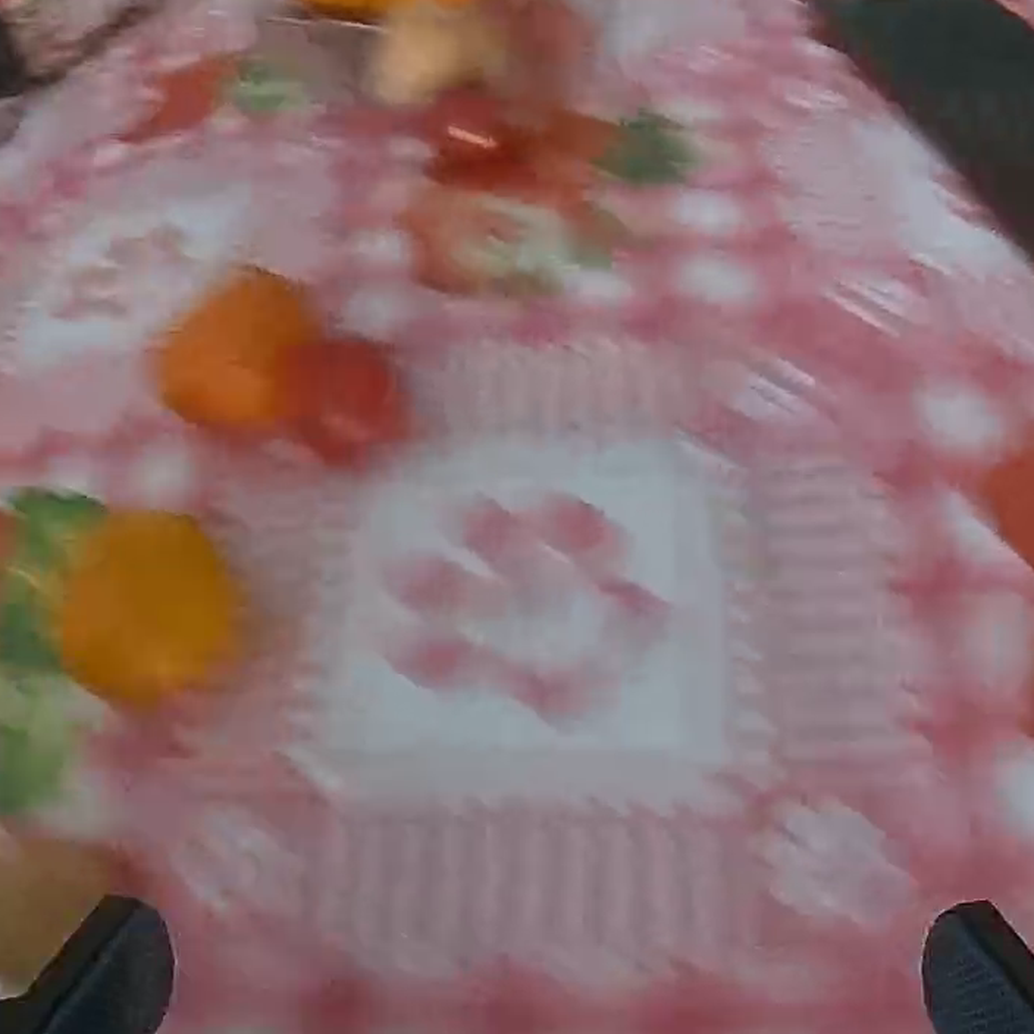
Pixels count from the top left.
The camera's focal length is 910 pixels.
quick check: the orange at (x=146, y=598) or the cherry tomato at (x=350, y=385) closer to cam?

the orange

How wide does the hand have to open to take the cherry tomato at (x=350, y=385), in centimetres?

2.2 cm

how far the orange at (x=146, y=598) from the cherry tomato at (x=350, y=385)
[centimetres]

5.8 cm

